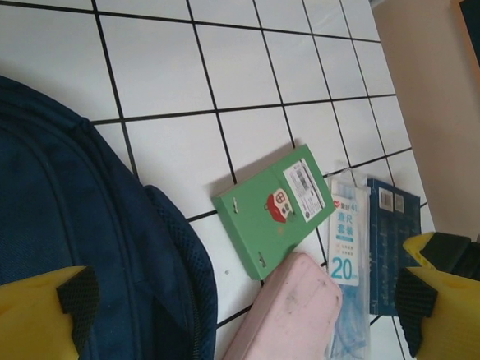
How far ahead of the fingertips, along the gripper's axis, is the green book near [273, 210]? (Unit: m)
0.214 metres along the approach axis.
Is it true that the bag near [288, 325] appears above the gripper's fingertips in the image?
No.
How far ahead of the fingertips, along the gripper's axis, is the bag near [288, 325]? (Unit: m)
0.139 metres along the approach axis.
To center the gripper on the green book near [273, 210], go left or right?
Right.
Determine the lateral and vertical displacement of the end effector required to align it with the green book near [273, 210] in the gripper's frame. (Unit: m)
Shift 0.030 metres to the right and 0.121 metres down.
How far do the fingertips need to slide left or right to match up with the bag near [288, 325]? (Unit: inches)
Maybe 1.6 inches to the right.
